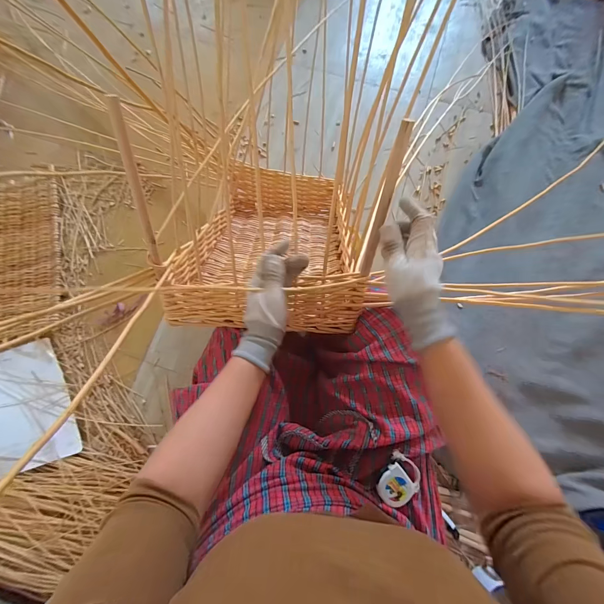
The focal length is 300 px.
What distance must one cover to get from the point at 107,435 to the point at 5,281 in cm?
58.1

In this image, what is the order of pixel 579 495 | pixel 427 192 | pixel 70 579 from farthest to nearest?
pixel 427 192 → pixel 579 495 → pixel 70 579

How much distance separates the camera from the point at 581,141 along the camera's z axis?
3.310 ft

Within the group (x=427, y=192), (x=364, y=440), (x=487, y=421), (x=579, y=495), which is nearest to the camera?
(x=487, y=421)

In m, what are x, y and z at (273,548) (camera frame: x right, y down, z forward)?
(-0.022, 0.188, 0.232)

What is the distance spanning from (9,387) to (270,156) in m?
1.024

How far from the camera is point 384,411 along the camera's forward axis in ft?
1.553

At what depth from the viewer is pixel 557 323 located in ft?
2.588

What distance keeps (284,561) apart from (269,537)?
1.06 inches

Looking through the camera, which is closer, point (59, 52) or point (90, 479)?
point (90, 479)

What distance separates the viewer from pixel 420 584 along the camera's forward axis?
8.20 inches

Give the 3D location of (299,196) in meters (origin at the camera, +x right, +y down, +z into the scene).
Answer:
(-0.007, -0.325, 0.936)

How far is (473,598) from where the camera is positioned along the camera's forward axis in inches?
8.25

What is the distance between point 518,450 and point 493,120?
1.154 metres

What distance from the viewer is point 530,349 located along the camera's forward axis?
2.655 ft

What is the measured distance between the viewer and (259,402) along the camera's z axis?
50.3 cm

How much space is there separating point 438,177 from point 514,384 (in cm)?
67.9

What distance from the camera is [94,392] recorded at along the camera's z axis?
857 mm

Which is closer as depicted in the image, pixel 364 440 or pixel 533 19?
pixel 364 440

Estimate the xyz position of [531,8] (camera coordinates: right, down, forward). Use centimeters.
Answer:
(85.7, -109.7, 113.8)

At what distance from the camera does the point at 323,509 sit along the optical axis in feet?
1.248

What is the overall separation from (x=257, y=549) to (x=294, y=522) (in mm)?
40

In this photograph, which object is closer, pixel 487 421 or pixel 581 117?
pixel 487 421
